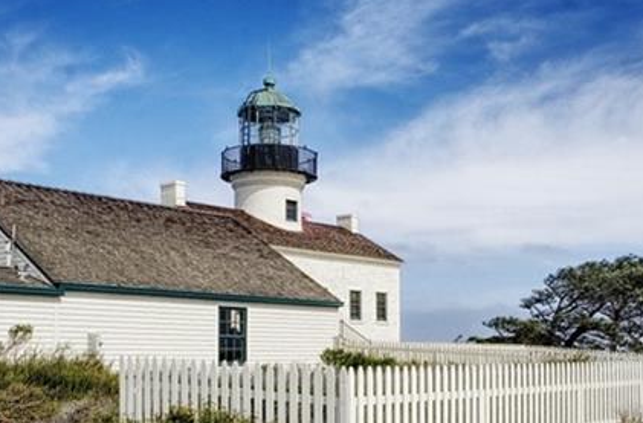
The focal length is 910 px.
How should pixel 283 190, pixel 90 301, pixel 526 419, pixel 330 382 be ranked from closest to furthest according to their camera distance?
pixel 330 382, pixel 526 419, pixel 90 301, pixel 283 190

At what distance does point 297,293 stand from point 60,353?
8.21m

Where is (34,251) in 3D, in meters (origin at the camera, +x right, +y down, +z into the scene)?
(-6.41, 0.89, 20.28)

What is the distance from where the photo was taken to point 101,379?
15.9m

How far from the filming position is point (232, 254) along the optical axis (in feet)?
86.4

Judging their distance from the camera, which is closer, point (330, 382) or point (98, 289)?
point (330, 382)

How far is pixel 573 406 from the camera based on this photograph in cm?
1223

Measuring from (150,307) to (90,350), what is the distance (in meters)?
1.98

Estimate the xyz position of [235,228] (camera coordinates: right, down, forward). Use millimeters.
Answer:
(-2715, 536, 28887)

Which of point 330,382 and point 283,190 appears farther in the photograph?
point 283,190

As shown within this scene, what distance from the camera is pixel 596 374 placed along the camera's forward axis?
1290cm

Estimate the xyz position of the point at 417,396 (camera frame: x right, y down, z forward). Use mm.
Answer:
(1015, 1955, 9681)

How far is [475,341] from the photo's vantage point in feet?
115

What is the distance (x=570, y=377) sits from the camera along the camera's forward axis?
12244mm

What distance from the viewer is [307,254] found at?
32.9m

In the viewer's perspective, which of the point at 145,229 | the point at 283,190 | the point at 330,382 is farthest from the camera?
the point at 283,190

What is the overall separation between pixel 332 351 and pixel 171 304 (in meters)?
6.39

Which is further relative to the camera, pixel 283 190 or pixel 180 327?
pixel 283 190

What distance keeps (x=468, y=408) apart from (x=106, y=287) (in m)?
12.0

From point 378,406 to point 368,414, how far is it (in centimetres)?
20

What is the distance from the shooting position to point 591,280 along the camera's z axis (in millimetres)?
32992

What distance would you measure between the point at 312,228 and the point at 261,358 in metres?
12.4

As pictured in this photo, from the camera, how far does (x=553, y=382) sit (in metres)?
11.8
